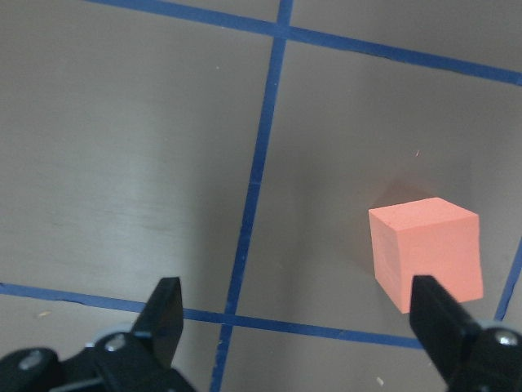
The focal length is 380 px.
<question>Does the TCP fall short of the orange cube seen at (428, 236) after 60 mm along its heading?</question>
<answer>Yes.</answer>
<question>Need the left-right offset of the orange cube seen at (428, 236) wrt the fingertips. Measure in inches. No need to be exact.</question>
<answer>The horizontal offset in the image from the tool tip to the orange cube seen at (428, 236) is 4 in to the right.</answer>
